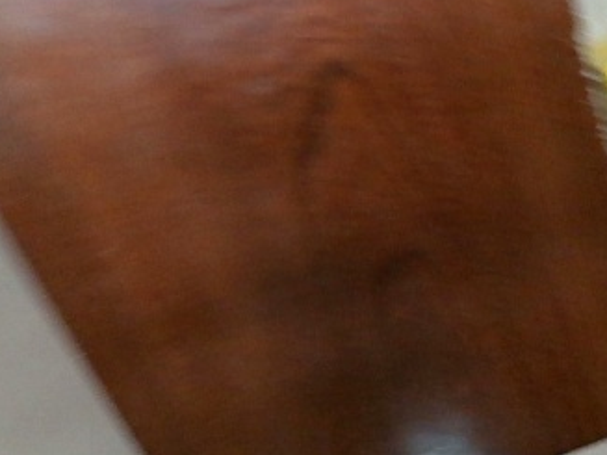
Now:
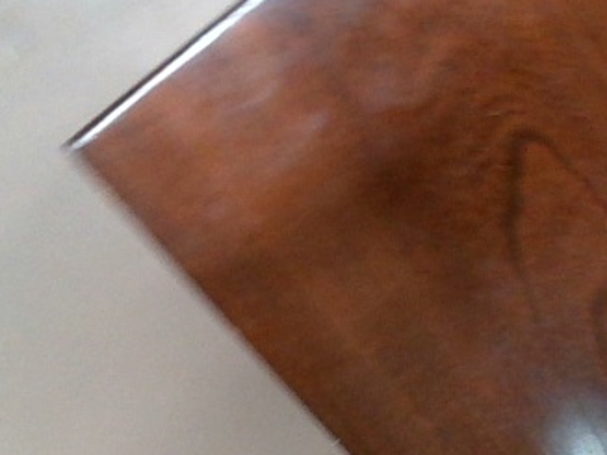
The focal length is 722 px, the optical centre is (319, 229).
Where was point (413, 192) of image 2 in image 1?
[207, 98]
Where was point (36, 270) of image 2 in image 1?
out of view
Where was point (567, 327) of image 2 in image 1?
[345, 289]
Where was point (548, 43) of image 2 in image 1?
out of view
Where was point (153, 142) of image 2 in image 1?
out of view
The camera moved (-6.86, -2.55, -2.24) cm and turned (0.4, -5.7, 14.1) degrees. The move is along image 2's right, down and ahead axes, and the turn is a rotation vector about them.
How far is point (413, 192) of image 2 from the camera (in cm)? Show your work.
Match in image 1: (207, 98)
Lens distortion: small
Without the rotation = (207, 98) rotated by (-0.4, 5.7, -14.1) degrees = (252, 127)
Disparity in x = 252 - 413 = -161 px
Pixels from centre = 252 - 319 = -67 px
Depth = (focal length * move right - pixels from centre * move ahead) / disparity = (722 * (-6.86) - (-67) * (-2.24)) / (-161) = (-4952.92 - 150.08) / (-161) = -5103 / (-161) = 31.7 cm
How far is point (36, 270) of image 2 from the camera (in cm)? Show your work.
Match in image 1: out of view, so can't triangulate
Estimated depth ~ 54.3 cm
